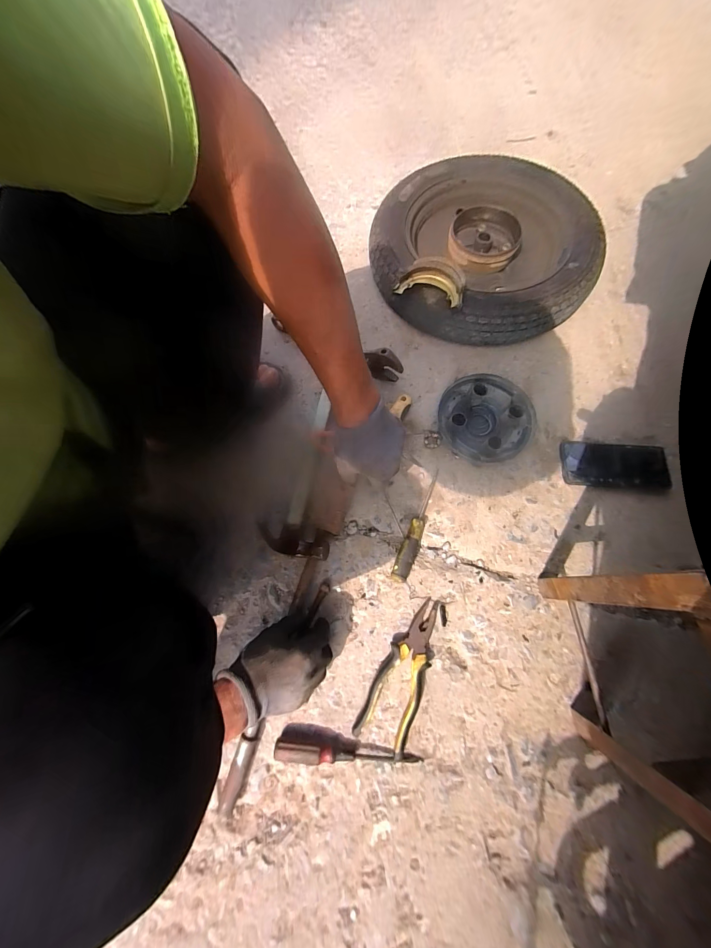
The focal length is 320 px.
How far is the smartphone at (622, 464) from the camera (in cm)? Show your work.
Edge pixels: (561, 464), (669, 472)
True size across the view ≈ 18.5 cm
Apparent size = √((669 − 561)² + (472 − 464)²) = 108 px
Distance = focal length × true size ÷ apparent size = 320 × 18.5 ÷ 108 = 54.8 cm
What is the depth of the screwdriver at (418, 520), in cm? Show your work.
Edge pixels: (437, 470), (394, 579)
True size across the view ≈ 19.0 cm
Apparent size = √((437 − 394)² + (579 − 470)²) = 117 px
Distance = focal length × true size ÷ apparent size = 320 × 19.0 ÷ 117 = 52.0 cm
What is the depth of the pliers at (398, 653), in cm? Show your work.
Edge pixels: (428, 597), (395, 762)
True size across the view ≈ 24.0 cm
Apparent size = √((428 − 395)² + (762 − 597)²) = 168 px
Distance = focal length × true size ÷ apparent size = 320 × 24.0 ÷ 168 = 45.7 cm
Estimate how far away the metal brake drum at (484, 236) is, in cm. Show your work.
Edge pixels: (447, 240), (521, 240)
True size across the view ≈ 15.3 cm
Apparent size = 521 − 447 = 74 px
Distance = focal length × true size ÷ apparent size = 320 × 15.3 ÷ 74 = 66.2 cm
